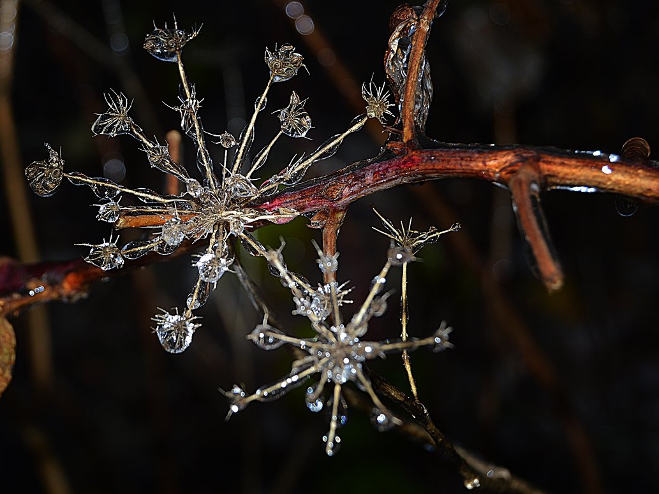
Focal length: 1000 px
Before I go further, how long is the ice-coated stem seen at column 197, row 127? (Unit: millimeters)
24 mm

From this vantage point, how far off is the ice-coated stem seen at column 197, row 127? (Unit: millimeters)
170 mm

